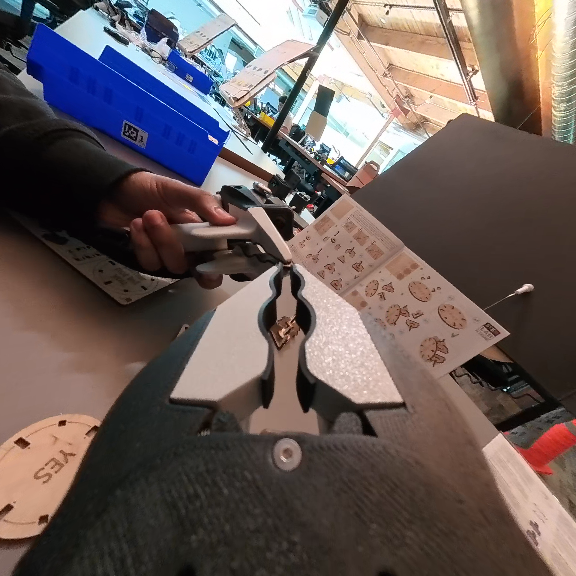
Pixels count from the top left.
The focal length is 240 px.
Depth reading at point [460, 32]? (Unit: centimetres) 366 centimeters
How far is point [84, 276] from point [455, 124]? (Unit: centimetres) 66 centimeters
How far does the camera sit from point [322, 13]? (Unit: centimetres) 459 centimeters
How far from point [322, 13] is point [233, 16]? (Unit: centimetres) 168 centimeters
How far does the camera sit from point [84, 276]? (Unit: centimetres) 22 centimeters
Between point [211, 4] and point [460, 32], what's the distance? (Unit: centimetres) 420 centimeters
Which sits further from the lens, point [72, 93] or point [233, 16]? Point [233, 16]
